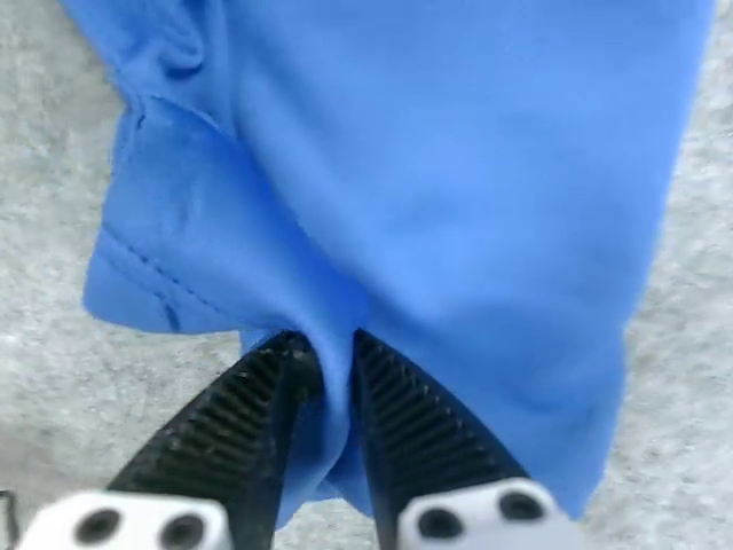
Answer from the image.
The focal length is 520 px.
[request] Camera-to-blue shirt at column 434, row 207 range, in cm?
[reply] 13.6 cm
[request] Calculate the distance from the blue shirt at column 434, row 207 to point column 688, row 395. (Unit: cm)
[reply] 11.3 cm
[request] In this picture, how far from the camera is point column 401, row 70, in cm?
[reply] 12.3 cm
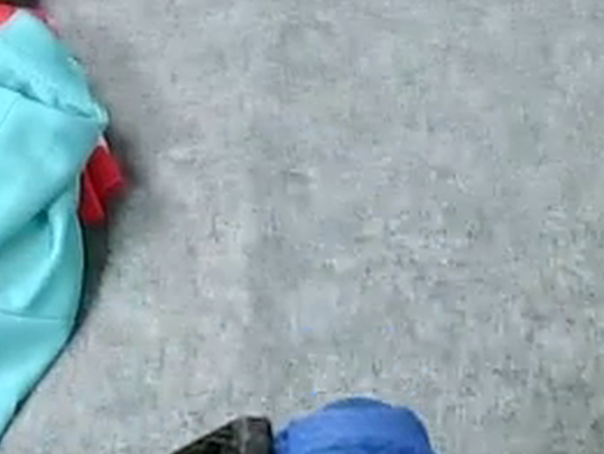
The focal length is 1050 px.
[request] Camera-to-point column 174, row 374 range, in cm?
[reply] 40.6 cm
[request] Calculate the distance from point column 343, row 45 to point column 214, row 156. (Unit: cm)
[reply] 7.6 cm
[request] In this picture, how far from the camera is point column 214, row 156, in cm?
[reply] 44.9 cm
